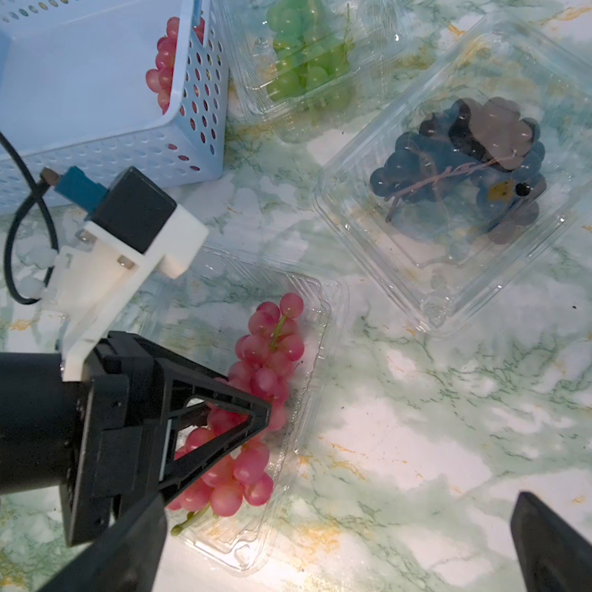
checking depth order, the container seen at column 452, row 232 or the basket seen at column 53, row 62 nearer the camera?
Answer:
container
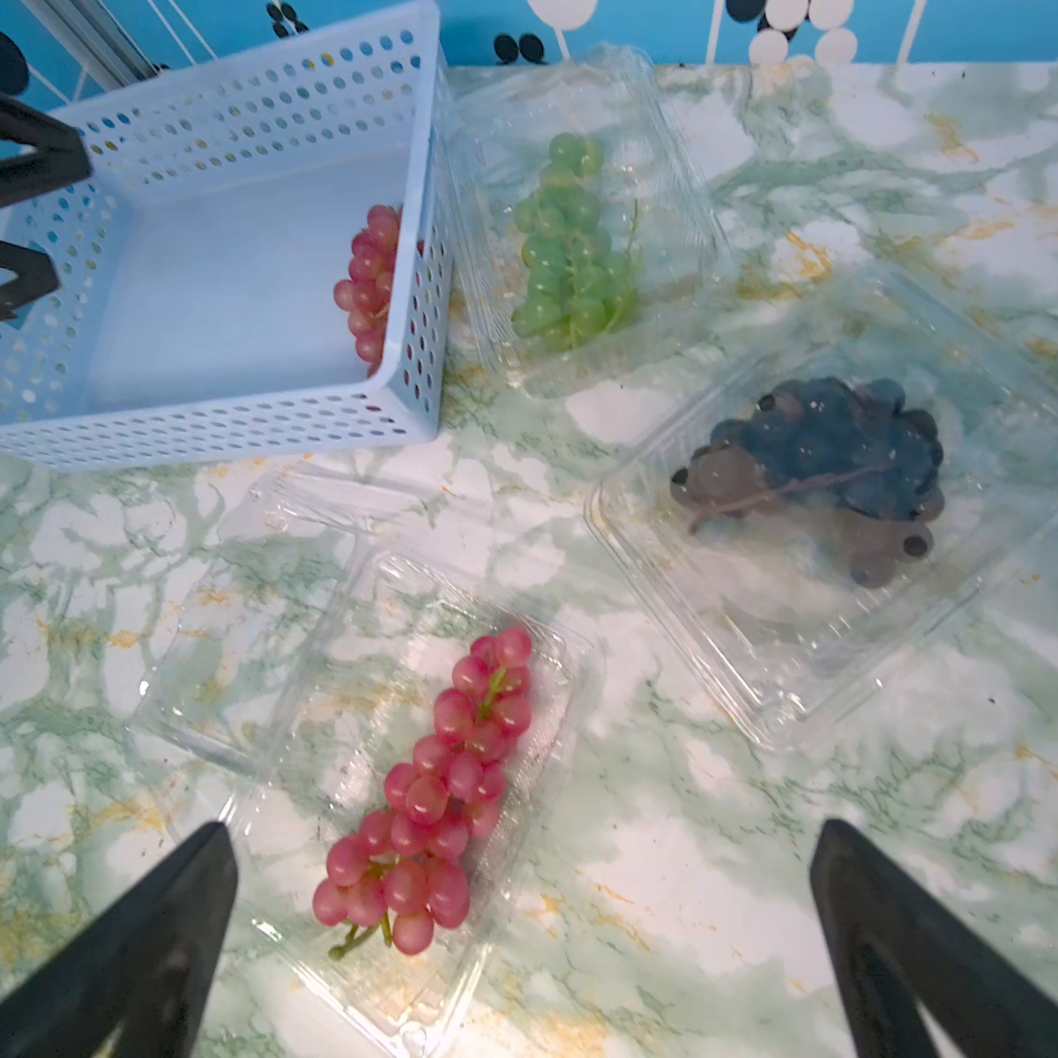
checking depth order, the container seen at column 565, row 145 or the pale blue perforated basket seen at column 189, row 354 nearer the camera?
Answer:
container
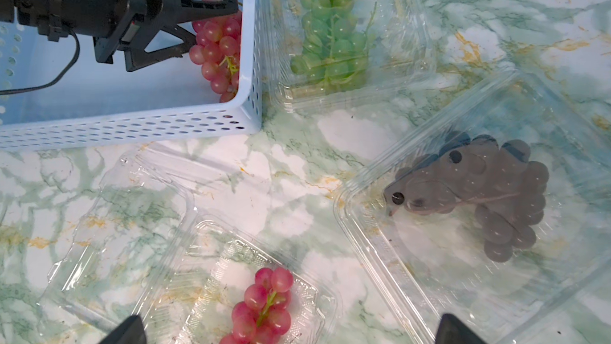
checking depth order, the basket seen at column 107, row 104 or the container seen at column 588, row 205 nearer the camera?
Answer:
container
